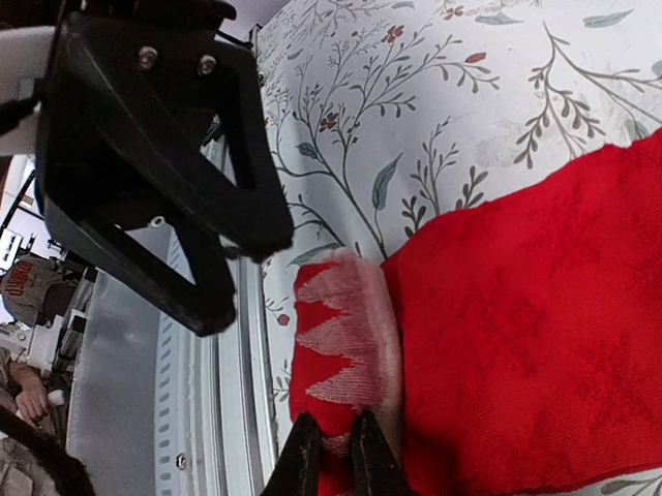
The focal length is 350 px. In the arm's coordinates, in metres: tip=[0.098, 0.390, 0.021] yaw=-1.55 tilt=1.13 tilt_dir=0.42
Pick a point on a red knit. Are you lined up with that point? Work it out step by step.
Red knit: pixel (528, 295)
Spot straight below the gripper: (337, 425)
Error right in the picture: about 0.058 m
Error up in the picture: about 0.025 m
Picture right, in the arm's axes = (cos(yaw), sin(yaw)) = (cos(-1.55), sin(-1.55)) = (0.021, -1.000)
Picture up, in the arm's axes = (-sin(yaw), cos(yaw)) = (1.000, 0.021)
Move = error right * picture right + error up * picture up = 0.058 * (0.021, -1.000) + 0.025 * (1.000, 0.021) = (0.026, -0.057) m
Target = tip + move = (0.098, 0.390) + (0.026, -0.057) = (0.124, 0.333) m
Distance to move = sqrt(0.026^2 + (-0.057)^2) = 0.063 m
Lined up (within 0.02 m)? 0.063 >= 0.02, so no
